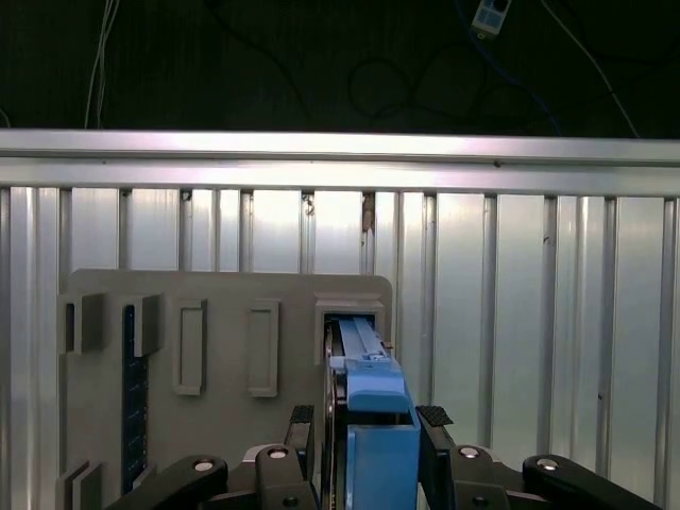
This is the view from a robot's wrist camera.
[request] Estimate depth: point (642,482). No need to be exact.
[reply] About 28 cm
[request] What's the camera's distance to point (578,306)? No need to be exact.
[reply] About 28 cm
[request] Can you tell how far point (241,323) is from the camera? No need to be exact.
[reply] About 27 cm
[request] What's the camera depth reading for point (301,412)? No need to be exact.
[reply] About 16 cm
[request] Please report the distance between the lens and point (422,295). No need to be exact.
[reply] About 28 cm
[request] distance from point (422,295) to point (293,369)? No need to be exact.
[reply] About 10 cm
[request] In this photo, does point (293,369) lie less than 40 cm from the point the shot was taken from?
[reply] Yes
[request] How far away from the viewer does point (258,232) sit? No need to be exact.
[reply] About 28 cm
